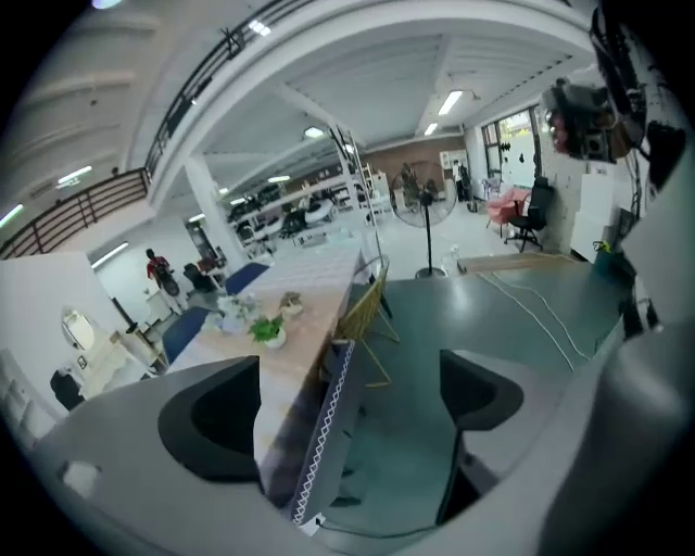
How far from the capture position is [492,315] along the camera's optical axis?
3.316 ft

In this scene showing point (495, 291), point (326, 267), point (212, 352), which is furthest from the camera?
point (495, 291)

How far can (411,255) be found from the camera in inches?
111.49

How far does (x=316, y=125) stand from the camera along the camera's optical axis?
263.1 cm

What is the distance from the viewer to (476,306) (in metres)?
1.132

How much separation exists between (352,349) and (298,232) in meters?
1.785

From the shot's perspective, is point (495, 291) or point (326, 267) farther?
point (495, 291)

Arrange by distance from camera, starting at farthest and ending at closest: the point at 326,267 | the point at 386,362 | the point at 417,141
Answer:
the point at 417,141 > the point at 386,362 > the point at 326,267

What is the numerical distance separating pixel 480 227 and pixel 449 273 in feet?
6.686

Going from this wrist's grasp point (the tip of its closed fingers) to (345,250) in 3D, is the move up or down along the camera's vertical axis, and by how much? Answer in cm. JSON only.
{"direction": "up", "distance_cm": 20.1}

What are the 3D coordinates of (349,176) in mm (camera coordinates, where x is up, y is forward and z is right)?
(868, 1296, -14)

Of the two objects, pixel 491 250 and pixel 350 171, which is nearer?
pixel 350 171

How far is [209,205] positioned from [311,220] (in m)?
1.623

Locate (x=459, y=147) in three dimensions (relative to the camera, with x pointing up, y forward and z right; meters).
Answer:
(4.726, 4.404, 3.977)

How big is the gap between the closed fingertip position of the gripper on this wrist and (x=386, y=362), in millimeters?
1072

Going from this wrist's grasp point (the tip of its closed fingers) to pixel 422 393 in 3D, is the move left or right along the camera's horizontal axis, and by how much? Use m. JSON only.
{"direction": "right", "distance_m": 0.400}

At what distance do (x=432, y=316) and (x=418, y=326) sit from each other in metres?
0.149

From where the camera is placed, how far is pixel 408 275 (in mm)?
2378

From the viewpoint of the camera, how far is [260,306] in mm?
636

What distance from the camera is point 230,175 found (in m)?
3.346

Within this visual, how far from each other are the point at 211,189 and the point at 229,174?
7.759 feet

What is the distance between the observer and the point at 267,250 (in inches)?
79.76

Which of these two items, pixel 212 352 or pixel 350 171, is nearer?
pixel 212 352

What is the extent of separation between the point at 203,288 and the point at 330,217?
15.312 ft

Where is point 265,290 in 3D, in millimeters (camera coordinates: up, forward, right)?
(-71, 774, -430)

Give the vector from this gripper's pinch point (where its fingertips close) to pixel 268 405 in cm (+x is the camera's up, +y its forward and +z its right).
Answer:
(-22.1, 16.4, -18.1)

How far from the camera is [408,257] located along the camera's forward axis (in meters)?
2.793
